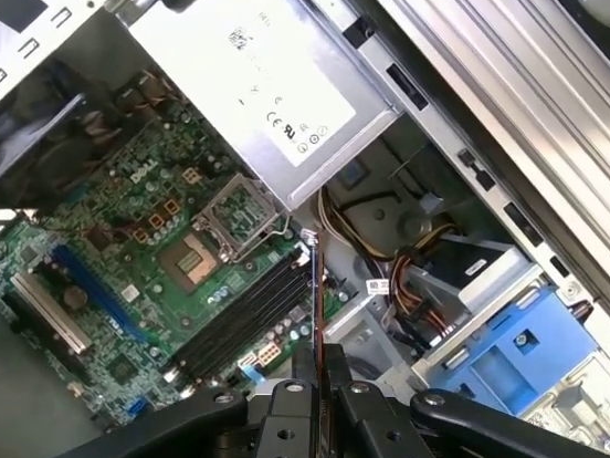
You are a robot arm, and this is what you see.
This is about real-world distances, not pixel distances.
Going straight from the spot at pixel (231, 430) to the spot at pixel (230, 184) covers 10.5 in.
Comparing the spot at pixel (111, 118) with the spot at pixel (231, 430), the object at greater depth is the spot at pixel (111, 118).
Going straight from the spot at pixel (467, 318) to the spot at pixel (450, 77) covers 9.3 in.
Of the spot at pixel (467, 318) and the spot at pixel (450, 77), the one sitting further away is the spot at pixel (450, 77).
Measured from the camera, the spot at pixel (118, 206) is 14.6 in away.
